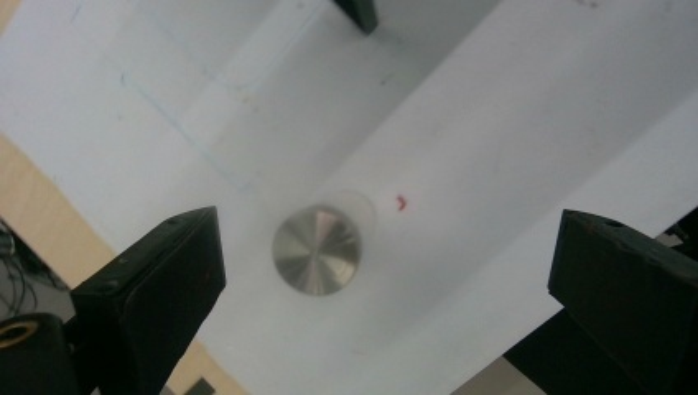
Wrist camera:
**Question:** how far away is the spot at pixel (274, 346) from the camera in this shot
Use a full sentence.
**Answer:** The spot at pixel (274, 346) is at a depth of 12.9 inches.

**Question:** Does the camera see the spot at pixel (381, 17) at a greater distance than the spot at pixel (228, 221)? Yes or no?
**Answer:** No

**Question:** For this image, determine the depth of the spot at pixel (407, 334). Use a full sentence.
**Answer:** The spot at pixel (407, 334) sits 11.9 inches from the camera.

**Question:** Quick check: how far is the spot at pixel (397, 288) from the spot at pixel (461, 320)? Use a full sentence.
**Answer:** The distance from the spot at pixel (397, 288) to the spot at pixel (461, 320) is 2.3 inches.

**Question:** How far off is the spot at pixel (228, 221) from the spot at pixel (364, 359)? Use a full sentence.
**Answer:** The distance of the spot at pixel (364, 359) from the spot at pixel (228, 221) is about 6.7 inches.

